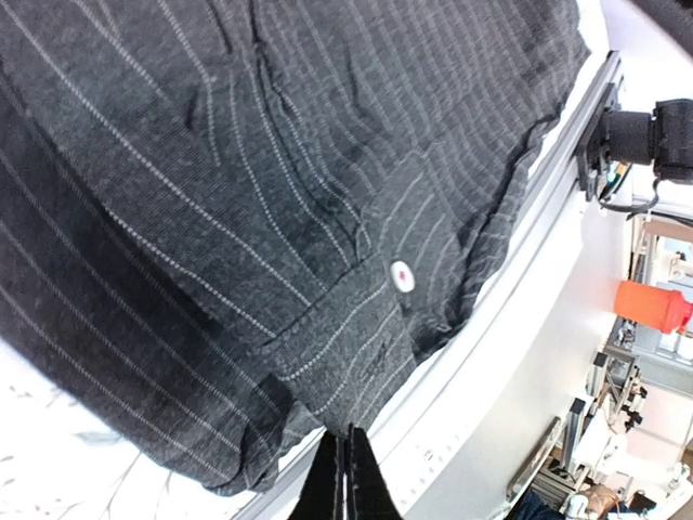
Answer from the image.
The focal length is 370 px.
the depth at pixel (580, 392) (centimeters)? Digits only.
57.7
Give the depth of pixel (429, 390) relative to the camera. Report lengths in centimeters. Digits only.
21.6
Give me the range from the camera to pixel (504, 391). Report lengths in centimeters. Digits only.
29.2
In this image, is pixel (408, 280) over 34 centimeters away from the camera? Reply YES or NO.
NO
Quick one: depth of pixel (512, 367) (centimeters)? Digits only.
29.1
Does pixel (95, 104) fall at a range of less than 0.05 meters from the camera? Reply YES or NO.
NO
